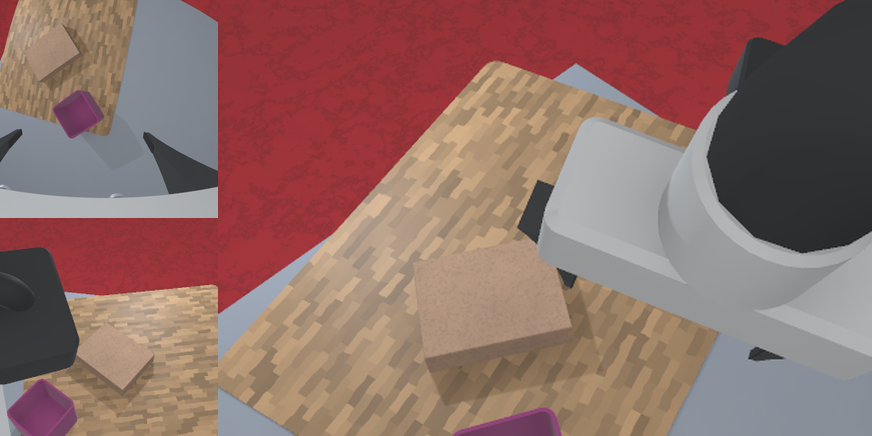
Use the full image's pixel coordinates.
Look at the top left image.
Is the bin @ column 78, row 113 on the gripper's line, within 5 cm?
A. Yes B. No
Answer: B
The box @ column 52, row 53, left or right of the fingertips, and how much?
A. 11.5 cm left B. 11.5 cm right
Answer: A
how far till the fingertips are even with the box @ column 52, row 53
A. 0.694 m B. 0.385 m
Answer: B
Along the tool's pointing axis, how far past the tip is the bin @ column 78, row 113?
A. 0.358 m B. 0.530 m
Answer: A
